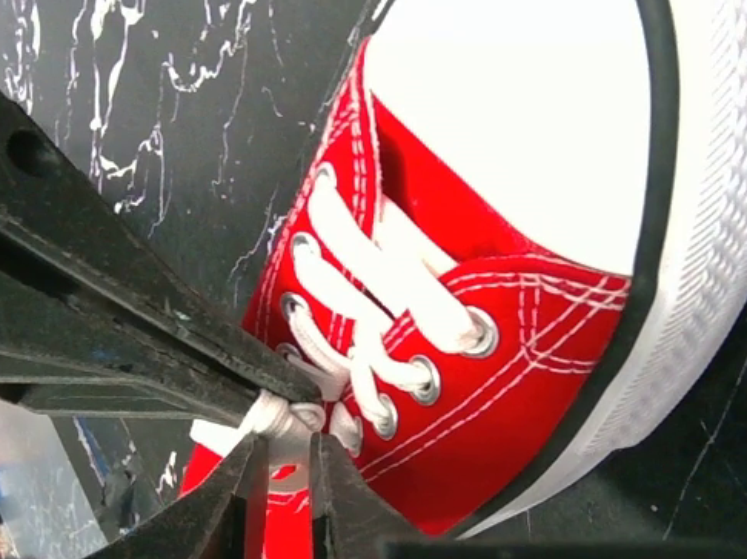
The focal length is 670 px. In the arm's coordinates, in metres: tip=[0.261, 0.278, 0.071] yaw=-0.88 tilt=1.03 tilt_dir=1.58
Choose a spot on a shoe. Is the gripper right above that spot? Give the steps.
Shoe: at (527, 232)
Going straight down, the gripper lands at: (453, 394)
Gap right in the picture ≈ 0.049 m
Gap up in the picture ≈ 0.050 m
Picture right, in the arm's axes = (cos(yaw), sin(yaw)) = (cos(-0.88), sin(-0.88)) = (0.637, -0.771)
Picture up, in the arm's axes = (-sin(yaw), cos(yaw)) = (0.771, 0.637)
Move = gap right · picture right + gap up · picture up = 0.049 · (0.637, -0.771) + 0.050 · (0.771, 0.637) = (0.070, -0.006) m
Target = tip + move = (0.261, 0.278) + (0.070, -0.006) = (0.331, 0.272) m
Distance to move = √(0.070² + (-0.006)²) = 0.070 m
Lined up (within 0.02 m)? 0.070 ≥ 0.02, so no
